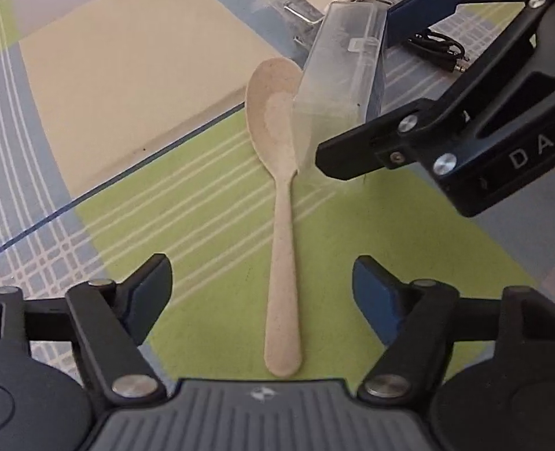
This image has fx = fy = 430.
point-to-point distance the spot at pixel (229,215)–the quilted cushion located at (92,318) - not found
